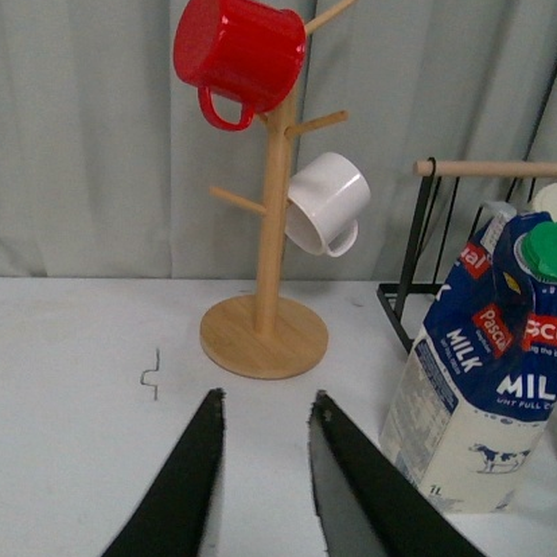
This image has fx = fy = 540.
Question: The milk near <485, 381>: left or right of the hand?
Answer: right

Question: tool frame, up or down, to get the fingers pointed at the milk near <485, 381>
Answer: down

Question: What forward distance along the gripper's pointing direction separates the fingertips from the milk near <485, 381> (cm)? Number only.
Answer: 15.2

